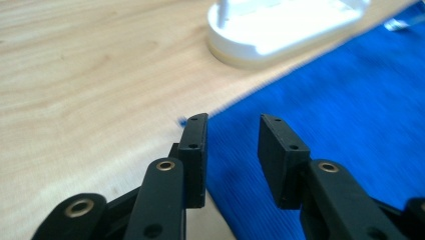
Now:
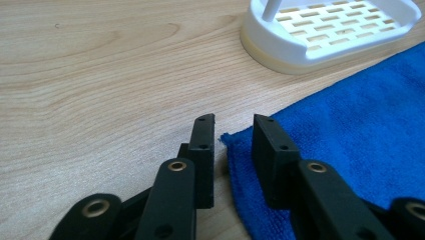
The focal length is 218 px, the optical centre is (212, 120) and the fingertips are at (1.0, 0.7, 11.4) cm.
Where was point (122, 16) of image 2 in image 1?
[111, 41]
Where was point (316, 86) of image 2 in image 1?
[274, 76]
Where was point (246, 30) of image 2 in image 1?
[209, 38]
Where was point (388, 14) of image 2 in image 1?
[342, 2]
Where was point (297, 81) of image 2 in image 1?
[256, 74]
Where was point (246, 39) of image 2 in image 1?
[210, 45]
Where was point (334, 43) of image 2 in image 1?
[287, 37]
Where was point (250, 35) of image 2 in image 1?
[212, 41]
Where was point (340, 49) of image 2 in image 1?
[292, 41]
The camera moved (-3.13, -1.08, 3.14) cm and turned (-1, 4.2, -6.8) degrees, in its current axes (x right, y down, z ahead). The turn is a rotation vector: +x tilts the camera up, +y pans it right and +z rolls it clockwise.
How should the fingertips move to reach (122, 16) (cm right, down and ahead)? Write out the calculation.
In image 1: (111, 41)
Lens distortion: small
Without the rotation = (111, 41) rotated by (1, -4.2, 6.8) degrees = (101, 21)
Disparity in x = 101 - 122 = -21 px
Pixels from centre = 101 - 212 = -111 px
Depth = (focal length · move right - pixels from centre · move ahead) / disparity = (218 · (-3.13) - (-111) · 3.14) / (-21) = (-682.34 - (-348.54)) / (-21) = -333.8 / (-21) = 15.9 cm
Right of the camera = (x - centre x) · depth / focal length = (122 - 212) · 15.9 / 218 = -6.6 cm
Down from the camera = (y - centre y) · depth / focal length = (16 - 120) · 15.9 / 218 = -7.6 cm
From the fingertips = (right, down, depth) - fingertips = (-6.6, -7.6, 15.9) - (1.0, 0.7, 11.4) = (-7.6, -8.3, 4.5) cm
Between the fingers? no
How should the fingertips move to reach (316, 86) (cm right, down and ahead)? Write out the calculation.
In image 1: (274, 76)
Lens distortion: small
Without the rotation = (274, 76) rotated by (1, -4.2, 6.8) degrees = (262, 80)
Disparity in x = 262 - 316 = -54 px
Pixels from centre = 262 - 212 = 50 px
Depth = (focal length · move right - pixels from centre · move ahead) / disparity = (218 · (-3.13) - 50 · 3.14) / (-54) = (-682.34 - 157) / (-54) = -839.34 / (-54) = 15.5 cm
Right of the camera = (x - centre x) · depth / focal length = (316 - 212) · 15.5 / 218 = 7.4 cm
Down from the camera = (y - centre y) · depth / focal length = (86 - 120) · 15.5 / 218 = -2.4 cm
From the fingertips = (right, down, depth) - fingertips = (7.4, -2.4, 15.5) - (1.0, 0.7, 11.4) = (6.4, -3.1, 4.1) cm
Between the fingers? no
